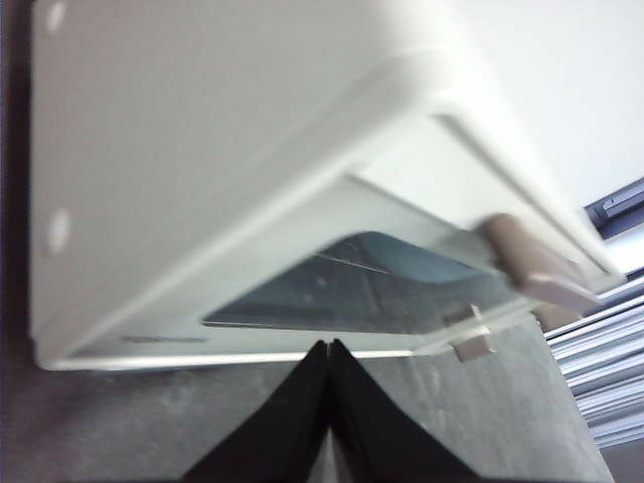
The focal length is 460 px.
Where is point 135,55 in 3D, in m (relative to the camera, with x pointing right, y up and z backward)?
(-0.072, 0.069, -0.170)

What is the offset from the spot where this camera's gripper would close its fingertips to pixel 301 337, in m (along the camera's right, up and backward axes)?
(-0.017, -0.026, -0.142)

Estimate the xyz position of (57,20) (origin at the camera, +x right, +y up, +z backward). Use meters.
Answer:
(-0.139, 0.113, -0.234)

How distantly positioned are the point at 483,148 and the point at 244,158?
6.4 cm

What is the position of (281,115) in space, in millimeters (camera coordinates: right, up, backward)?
(-12, 32, -114)

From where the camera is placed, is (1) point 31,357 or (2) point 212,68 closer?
(2) point 212,68

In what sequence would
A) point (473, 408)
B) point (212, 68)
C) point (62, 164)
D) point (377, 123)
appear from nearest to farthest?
point (377, 123), point (212, 68), point (62, 164), point (473, 408)

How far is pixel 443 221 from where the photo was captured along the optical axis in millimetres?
160

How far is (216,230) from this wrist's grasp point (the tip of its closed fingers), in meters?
0.04

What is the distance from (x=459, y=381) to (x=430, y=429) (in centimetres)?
12.2

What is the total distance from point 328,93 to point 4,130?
0.23m

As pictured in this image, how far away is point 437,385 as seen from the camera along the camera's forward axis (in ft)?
1.65

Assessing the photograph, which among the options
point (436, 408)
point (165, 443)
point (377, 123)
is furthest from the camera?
point (436, 408)

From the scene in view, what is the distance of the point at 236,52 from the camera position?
0.13 m

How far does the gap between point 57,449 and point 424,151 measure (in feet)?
0.65

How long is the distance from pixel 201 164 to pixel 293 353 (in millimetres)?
190

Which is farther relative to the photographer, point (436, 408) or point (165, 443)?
point (436, 408)

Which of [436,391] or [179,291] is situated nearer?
[179,291]

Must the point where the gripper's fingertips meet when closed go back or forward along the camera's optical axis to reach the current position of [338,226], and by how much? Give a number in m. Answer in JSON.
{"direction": "forward", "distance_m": 0.019}

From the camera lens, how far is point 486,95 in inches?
4.46

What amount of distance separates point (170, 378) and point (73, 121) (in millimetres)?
141

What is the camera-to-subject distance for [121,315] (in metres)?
0.16

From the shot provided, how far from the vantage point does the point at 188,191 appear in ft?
0.43

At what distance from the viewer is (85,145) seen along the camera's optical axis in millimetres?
183

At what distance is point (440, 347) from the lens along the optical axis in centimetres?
42.2

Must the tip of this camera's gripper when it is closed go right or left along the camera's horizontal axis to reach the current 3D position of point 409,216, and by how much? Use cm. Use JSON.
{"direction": "right", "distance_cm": 2.5}

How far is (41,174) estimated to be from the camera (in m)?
0.20
